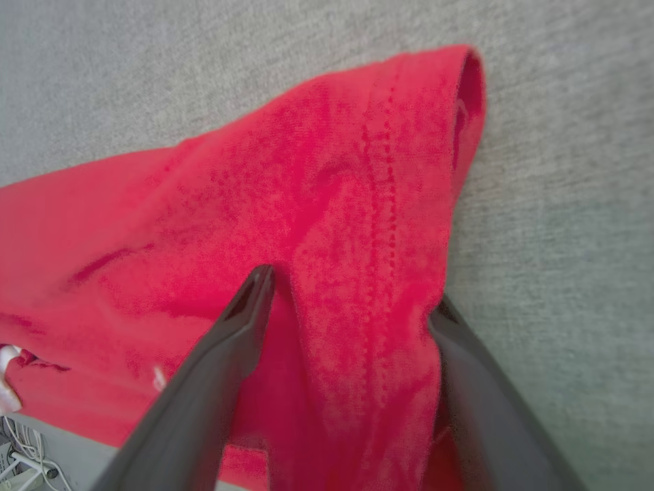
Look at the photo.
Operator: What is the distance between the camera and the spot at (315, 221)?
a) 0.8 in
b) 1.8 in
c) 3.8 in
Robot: c)
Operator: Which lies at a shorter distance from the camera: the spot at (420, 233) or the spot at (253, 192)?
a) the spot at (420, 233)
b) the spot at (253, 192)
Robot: a)
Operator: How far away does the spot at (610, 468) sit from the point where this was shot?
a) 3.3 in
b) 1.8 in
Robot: a)
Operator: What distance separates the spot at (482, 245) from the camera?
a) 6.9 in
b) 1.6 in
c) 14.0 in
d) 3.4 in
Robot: d)
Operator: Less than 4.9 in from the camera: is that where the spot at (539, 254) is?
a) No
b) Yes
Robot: b)
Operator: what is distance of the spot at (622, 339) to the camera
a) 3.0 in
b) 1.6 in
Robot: a)
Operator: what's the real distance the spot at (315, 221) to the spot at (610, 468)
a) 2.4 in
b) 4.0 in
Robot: b)
